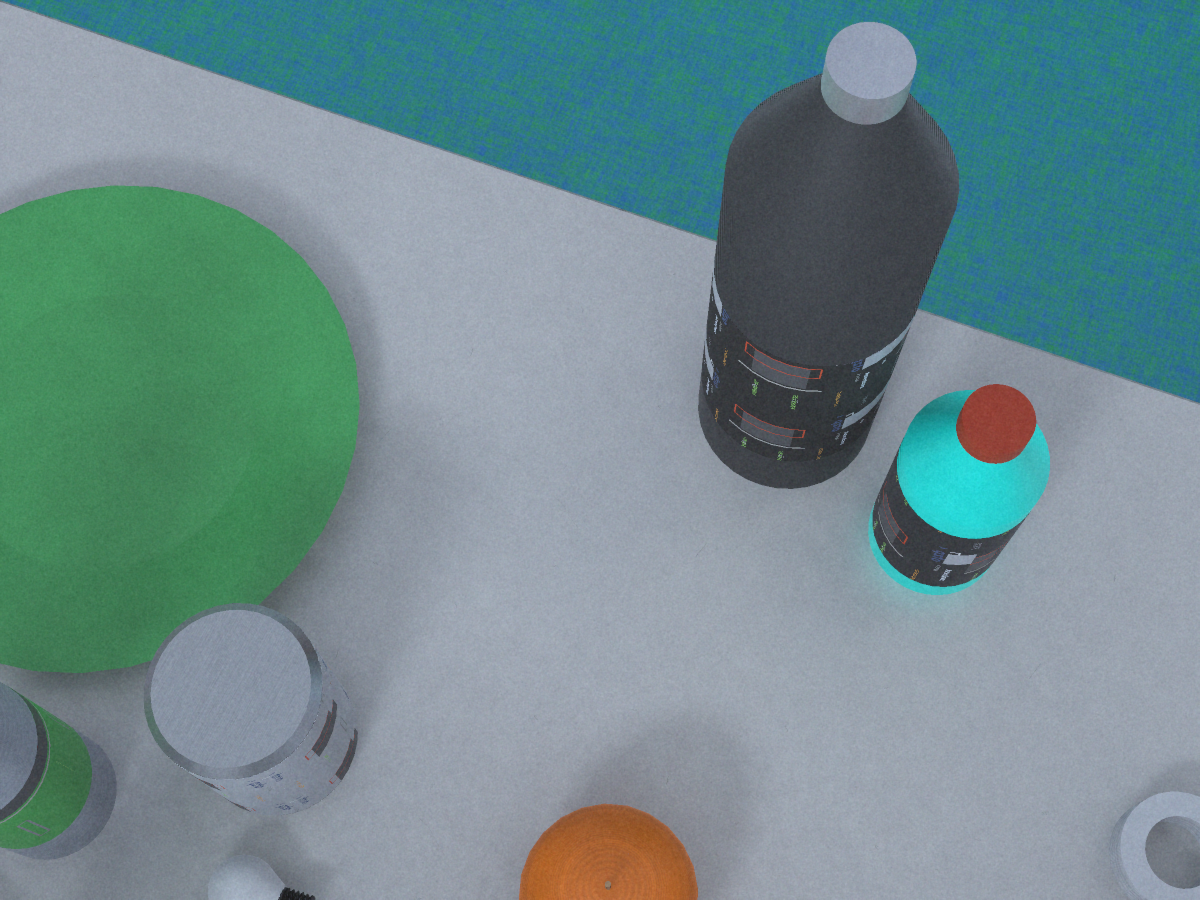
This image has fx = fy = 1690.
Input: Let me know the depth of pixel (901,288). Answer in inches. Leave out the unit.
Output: 25.2
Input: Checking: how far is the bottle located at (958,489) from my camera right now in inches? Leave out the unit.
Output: 27.9
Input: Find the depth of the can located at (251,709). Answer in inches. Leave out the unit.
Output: 27.3
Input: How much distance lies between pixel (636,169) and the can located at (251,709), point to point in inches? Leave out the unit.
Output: 40.1
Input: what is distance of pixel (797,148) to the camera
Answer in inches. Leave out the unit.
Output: 23.5
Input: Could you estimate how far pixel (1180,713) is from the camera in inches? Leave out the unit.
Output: 31.4
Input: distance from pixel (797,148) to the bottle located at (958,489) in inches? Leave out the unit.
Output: 7.3
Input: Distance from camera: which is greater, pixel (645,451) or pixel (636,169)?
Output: pixel (636,169)
